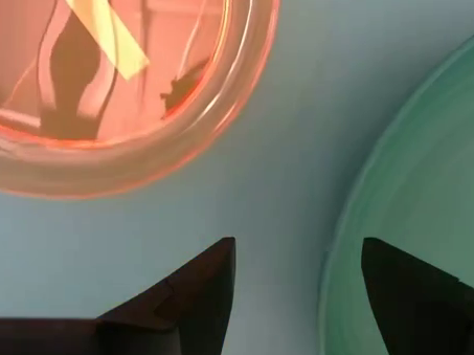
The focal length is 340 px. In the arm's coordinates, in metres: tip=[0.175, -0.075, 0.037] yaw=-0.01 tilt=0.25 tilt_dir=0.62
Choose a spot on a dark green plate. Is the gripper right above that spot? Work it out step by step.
Dark green plate: at (473, 169)
Where the gripper would land: (265, 208)
Gap right in the image ≈ 0.107 m
Gap up in the image ≈ 0.017 m
Image right, in the arm's axes = (cos(yaw), sin(yaw)) = (cos(-0.01), sin(-0.01)) = (1.000, -0.010)
Image up, in the arm's axes = (-sin(yaw), cos(yaw)) = (0.010, 1.000)
Move = gap right · image right + gap up · image up = 0.107 · (1.000, -0.010) + 0.017 · (0.010, 1.000) = (0.107, 0.016) m
Target = tip + move = (0.175, -0.075) + (0.107, 0.016) = (0.282, -0.059) m
Distance to move = √(0.107² + 0.016²) = 0.108 m
Lined up (within 0.02 m)? 0.108 ≥ 0.02, so no
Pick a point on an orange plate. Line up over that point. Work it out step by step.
Orange plate: at (87, 84)
Where the gripper would land: (265, 208)
Gap right in the image ≈ -0.073 m
Gap up in the image ≈ 0.056 m
Image right, in the arm's axes = (cos(yaw), sin(yaw)) = (cos(-0.01), sin(-0.01)) = (1.000, -0.010)
Image up, in the arm's axes = (-sin(yaw), cos(yaw)) = (0.010, 1.000)
Move = gap right · image right + gap up · image up = -0.073 · (1.000, -0.010) + 0.056 · (0.010, 1.000) = (-0.072, 0.057) m
Target = tip + move = (0.175, -0.075) + (-0.072, 0.057) = (0.103, -0.018) m
Distance to move = √((-0.072)² + 0.057²) = 0.092 m
Lined up already (within 0.02 m)? 0.092 ≥ 0.02, so no
